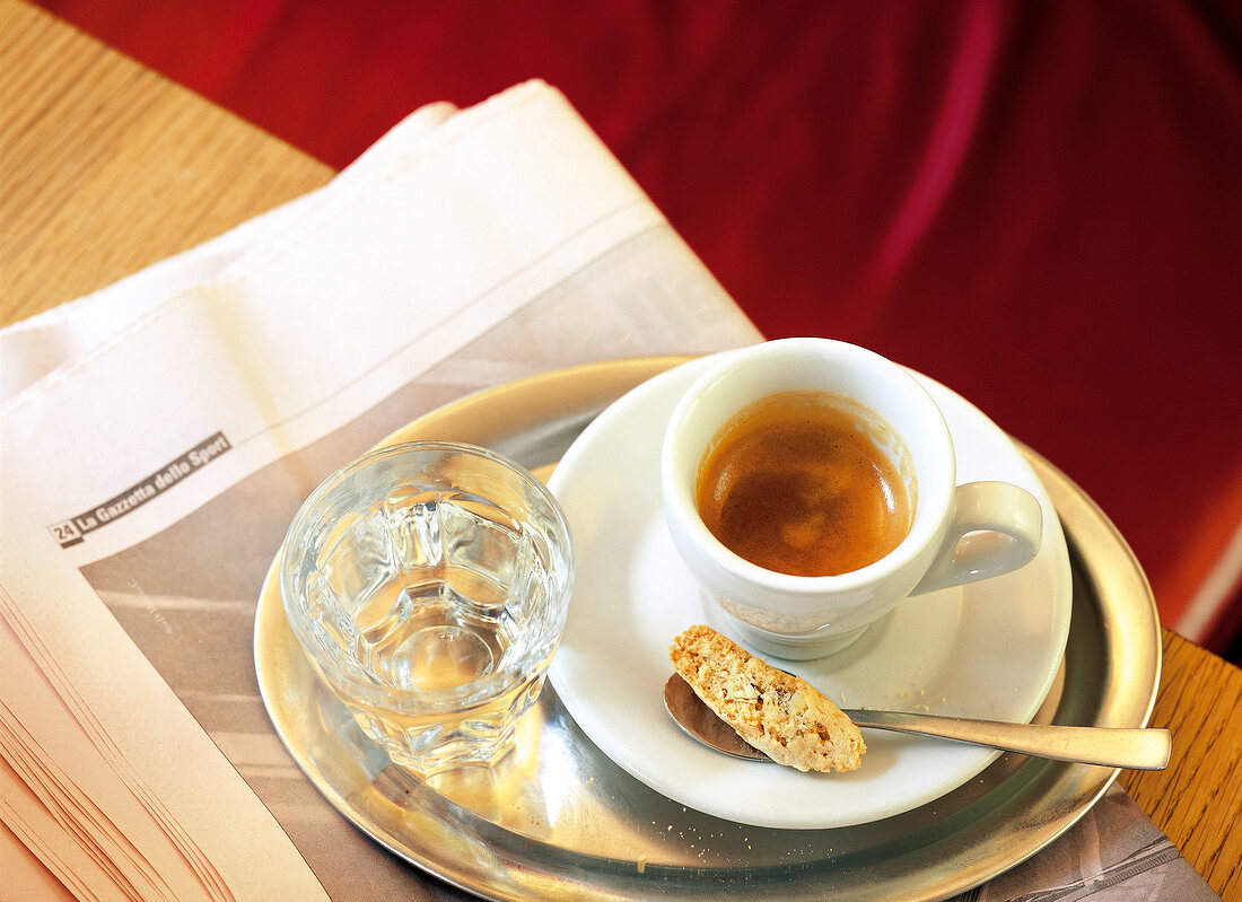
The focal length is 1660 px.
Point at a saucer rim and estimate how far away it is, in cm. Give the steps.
Location: (654, 732)
Endpoints: (563, 642), (1064, 642)
Apparent size = 1064 − 563 = 501 px
Actual size ≈ 11.4 cm
Distance from the camera = focal length × actual size ÷ apparent size = 1660 × 11.4 ÷ 501 = 37.8 cm
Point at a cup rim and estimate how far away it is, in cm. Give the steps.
Location: (778, 579)
Endpoints: (663, 447), (949, 502)
Apparent size = √((949 − 663)² + (502 − 447)²) = 291 px
Actual size ≈ 6.4 cm
Distance from the camera = focal length × actual size ÷ apparent size = 1660 × 6.4 ÷ 291 = 36.5 cm
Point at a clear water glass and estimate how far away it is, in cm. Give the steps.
Location: (431, 597)
Endpoints: (411, 444), (454, 767)
Apparent size = √((454 − 411)² + (767 − 444)²) = 326 px
Actual size ≈ 8.1 cm
Distance from the camera = focal length × actual size ÷ apparent size = 1660 × 8.1 ÷ 326 = 41.2 cm
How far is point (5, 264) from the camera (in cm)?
52.4
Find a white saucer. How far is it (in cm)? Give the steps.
Location: (873, 671)
Endpoints: (575, 593), (1052, 682)
Apparent size = √((1052 − 575)² + (682 − 593)²) = 485 px
Actual size ≈ 11.5 cm
Distance from the camera = focal length × actual size ÷ apparent size = 1660 × 11.5 ÷ 485 = 39.4 cm
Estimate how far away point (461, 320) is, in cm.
48.0
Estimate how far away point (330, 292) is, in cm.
47.7
